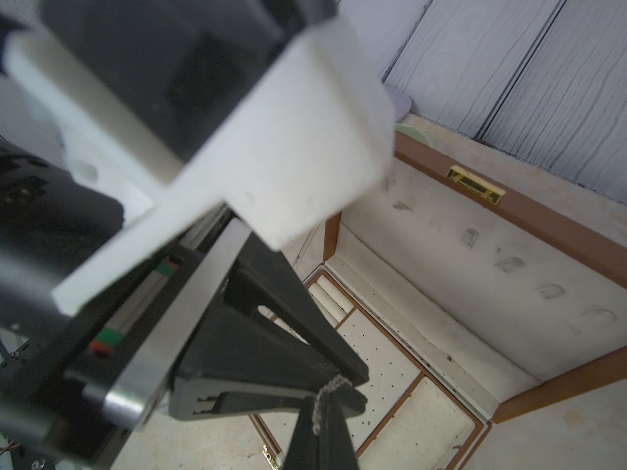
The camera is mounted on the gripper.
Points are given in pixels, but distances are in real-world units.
The straight-line distance between the spot at pixel <463, 418> and the spot at pixel <408, 183> is 8.0 inches.
The spot at pixel <385, 236> lies at roughly 9.9 inches from the camera.
In this image, the depth of the spot at pixel <456, 192> is roughly 6.8 inches.
